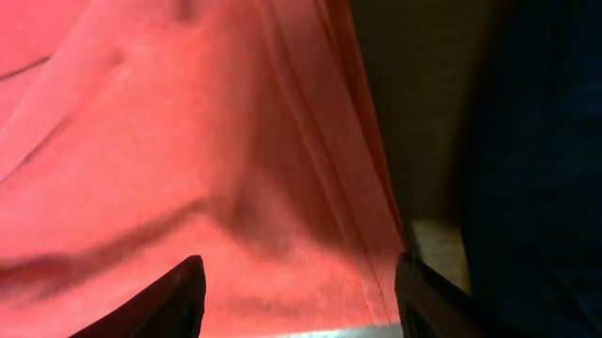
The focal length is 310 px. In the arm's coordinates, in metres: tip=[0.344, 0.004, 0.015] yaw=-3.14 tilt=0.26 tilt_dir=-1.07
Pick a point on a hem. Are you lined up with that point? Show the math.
Hem: at (357, 188)
Going straight down, the gripper lands at: (306, 244)
Offset right in the image ≈ 0.019 m
Offset up in the image ≈ 0.023 m
Image right, in the arm's axes = (cos(yaw), sin(yaw)) = (cos(-3.14), sin(-3.14)) = (-1.000, -0.002)
Image up, in the arm's axes = (-sin(yaw), cos(yaw)) = (0.002, -1.000)
Move = offset right × image right + offset up × image up = 0.019 × (-1.000, -0.002) + 0.023 × (0.002, -1.000) = (-0.019, -0.023) m
Target = tip + move = (0.344, 0.004) + (-0.019, -0.023) = (0.325, -0.019) m
Length of the move = √((-0.019)² + (-0.023)²) = 0.030 m
Lined up (within 0.02 m)? 0.030 ≥ 0.02, so no
